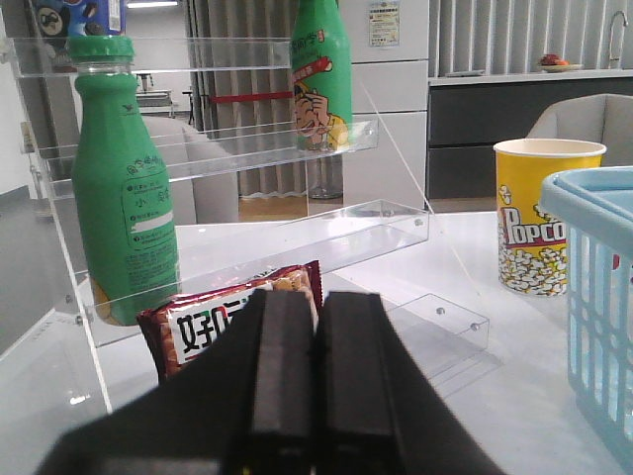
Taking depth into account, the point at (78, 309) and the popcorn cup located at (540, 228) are 48.5 cm apart.
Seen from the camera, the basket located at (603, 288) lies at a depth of 33.4 cm.
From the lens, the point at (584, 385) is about 38.7 cm away.
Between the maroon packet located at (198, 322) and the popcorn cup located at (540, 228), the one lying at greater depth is the popcorn cup.
